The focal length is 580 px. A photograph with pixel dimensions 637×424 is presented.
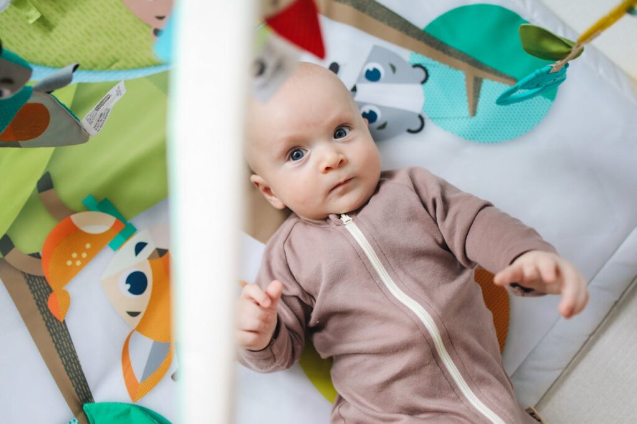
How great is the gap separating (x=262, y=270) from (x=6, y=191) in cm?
37

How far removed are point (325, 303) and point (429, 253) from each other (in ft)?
0.46

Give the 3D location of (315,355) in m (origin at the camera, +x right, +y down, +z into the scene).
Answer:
(0.00, 0.19, 0.79)

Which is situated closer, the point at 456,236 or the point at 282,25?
the point at 282,25

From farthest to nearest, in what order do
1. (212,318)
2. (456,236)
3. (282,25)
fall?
(456,236) > (282,25) > (212,318)

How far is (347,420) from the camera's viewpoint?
0.71 m

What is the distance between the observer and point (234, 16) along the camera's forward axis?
0.85ft

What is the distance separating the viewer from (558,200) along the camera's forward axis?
818mm

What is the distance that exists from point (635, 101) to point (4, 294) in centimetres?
91

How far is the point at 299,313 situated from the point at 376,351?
107 millimetres

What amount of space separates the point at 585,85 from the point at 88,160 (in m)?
0.72

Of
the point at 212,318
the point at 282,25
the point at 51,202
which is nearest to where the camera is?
the point at 212,318

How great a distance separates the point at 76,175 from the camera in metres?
0.81

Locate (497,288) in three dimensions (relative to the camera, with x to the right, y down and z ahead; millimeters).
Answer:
(245, 104, 798)

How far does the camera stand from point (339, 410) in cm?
73

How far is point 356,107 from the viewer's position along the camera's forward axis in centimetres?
74

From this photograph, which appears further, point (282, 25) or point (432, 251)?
point (432, 251)

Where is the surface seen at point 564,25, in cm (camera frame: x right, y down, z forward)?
(37, -28, 88)

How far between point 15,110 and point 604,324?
79 centimetres

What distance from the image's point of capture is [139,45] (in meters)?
0.87

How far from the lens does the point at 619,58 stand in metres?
0.91

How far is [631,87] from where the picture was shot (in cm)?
84

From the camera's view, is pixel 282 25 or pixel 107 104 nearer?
pixel 282 25
